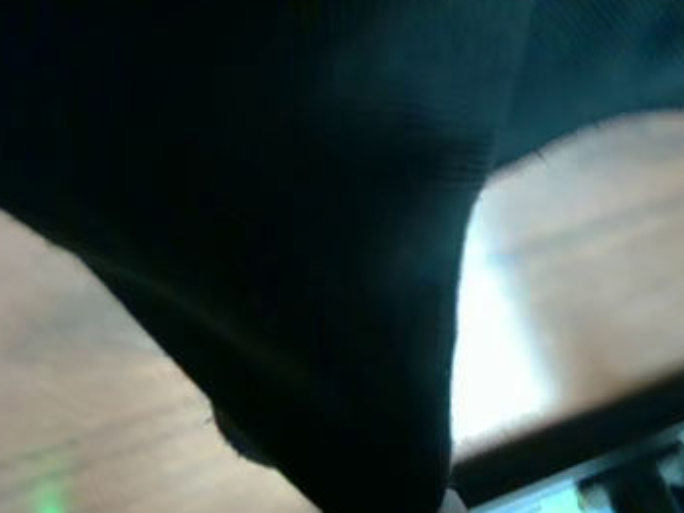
Please report the distance between the lens and the spot at pixel column 342, row 172. No need to be exact. Tell me briefly. -> Close to 3 inches.
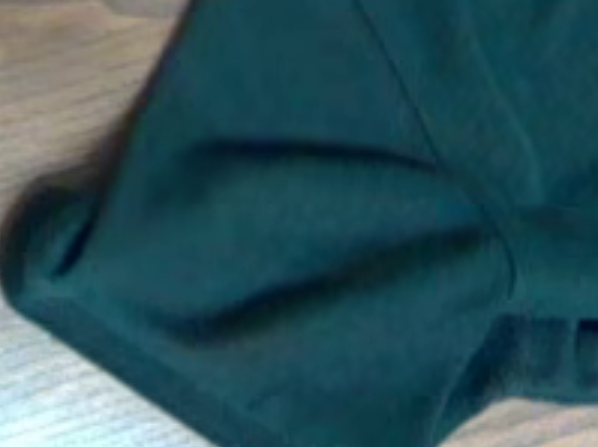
Please report the distance between the lens and the spot at pixel column 133, row 418. No need to be exact. Tell me briefly. -> Close to 11 inches.
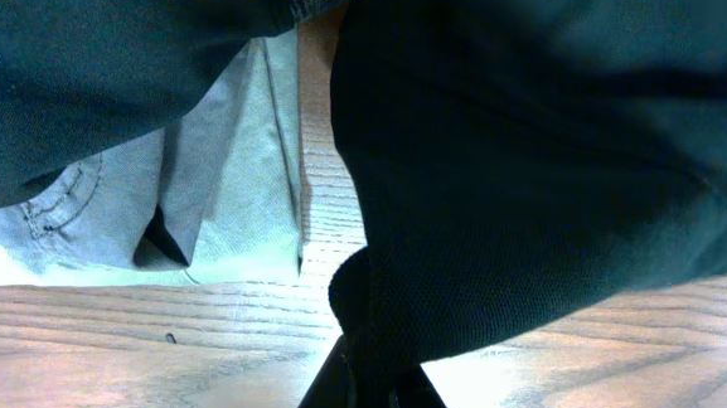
Please report the distance between the lens and the spot at pixel column 681, row 223. No need to be exact. Tell me briefly. -> Close to 7 inches.
